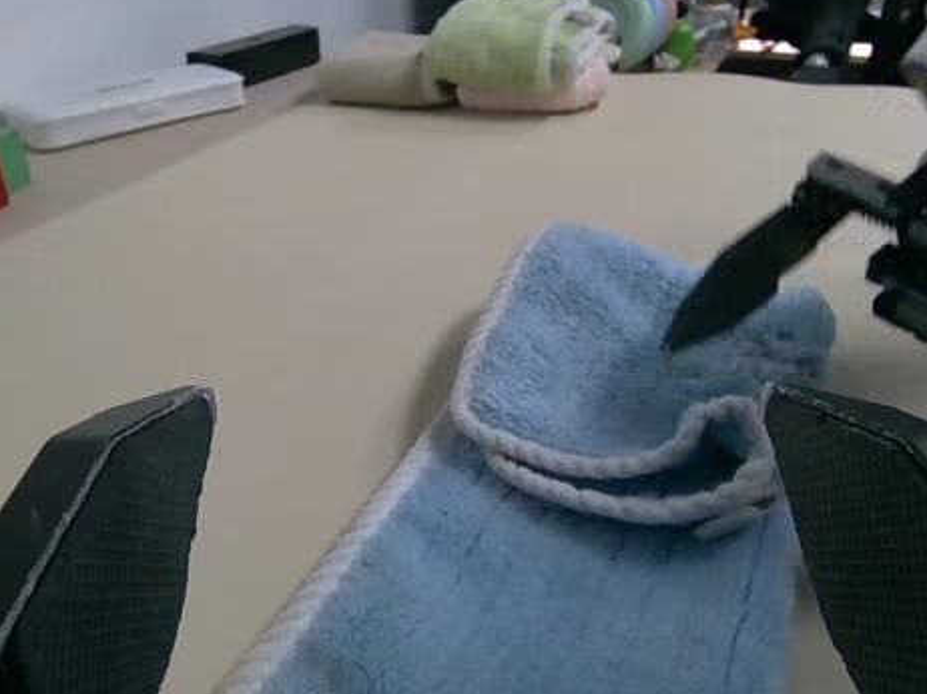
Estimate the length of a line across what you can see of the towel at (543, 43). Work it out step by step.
Physical size ≈ 16.2 cm
Endpoints: (434, 31), (616, 51)
Size in pixels = √((616 - 434)² + (51 - 31)²) = 183 px
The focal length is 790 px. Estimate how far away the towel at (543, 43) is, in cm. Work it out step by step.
Depth = focal length · physical size / size in pixels = 790 · 16.2 / 183 = 69.9 cm
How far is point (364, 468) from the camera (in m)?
0.258
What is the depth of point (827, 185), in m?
0.250
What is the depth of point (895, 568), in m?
0.074
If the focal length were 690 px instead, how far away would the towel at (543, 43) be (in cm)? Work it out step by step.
Depth = focal length · physical size / size in pixels = 690 · 16.2 / 183 = 61.1 cm
